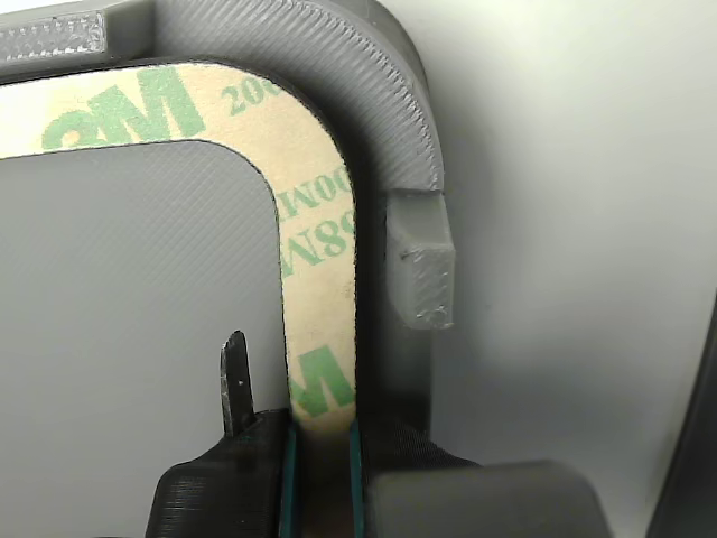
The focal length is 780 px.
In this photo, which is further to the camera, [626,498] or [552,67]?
[626,498]

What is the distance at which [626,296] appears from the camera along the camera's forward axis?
7.26 inches

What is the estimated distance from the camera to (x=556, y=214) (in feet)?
0.57

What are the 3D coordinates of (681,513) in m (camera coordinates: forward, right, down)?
(0.216, 0.099, 0.072)

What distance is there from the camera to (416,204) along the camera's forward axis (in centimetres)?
11.4

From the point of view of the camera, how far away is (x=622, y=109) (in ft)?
0.53

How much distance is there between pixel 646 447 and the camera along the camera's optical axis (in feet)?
0.68

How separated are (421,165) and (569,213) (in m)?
0.07

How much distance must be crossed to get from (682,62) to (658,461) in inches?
4.63

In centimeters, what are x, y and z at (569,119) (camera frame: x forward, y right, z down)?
(16.4, 4.4, -3.7)

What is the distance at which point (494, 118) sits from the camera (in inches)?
6.47

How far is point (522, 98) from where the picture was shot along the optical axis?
0.531 feet

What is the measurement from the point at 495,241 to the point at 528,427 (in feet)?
0.19

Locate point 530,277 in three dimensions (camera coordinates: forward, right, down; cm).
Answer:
(18.2, 3.8, -0.2)

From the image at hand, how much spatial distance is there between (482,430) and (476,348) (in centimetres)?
2.7

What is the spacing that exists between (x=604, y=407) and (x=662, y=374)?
0.74 inches

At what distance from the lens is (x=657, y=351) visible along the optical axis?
0.19m

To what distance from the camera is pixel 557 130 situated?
0.542ft

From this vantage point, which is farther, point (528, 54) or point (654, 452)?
point (654, 452)

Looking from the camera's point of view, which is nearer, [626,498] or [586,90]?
[586,90]

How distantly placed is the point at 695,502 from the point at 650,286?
0.08 m
